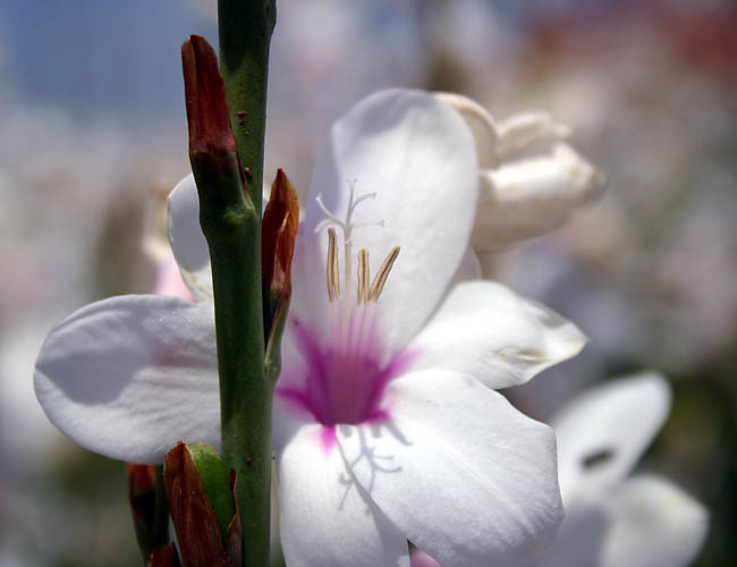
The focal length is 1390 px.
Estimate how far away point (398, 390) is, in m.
0.134
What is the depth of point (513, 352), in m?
0.136
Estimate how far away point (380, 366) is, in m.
0.140
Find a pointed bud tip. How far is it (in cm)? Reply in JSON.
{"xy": [205, 100], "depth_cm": 11.4}
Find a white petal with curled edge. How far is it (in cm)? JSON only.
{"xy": [399, 208], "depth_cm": 14.0}
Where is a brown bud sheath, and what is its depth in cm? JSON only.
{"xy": [279, 239], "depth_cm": 12.5}
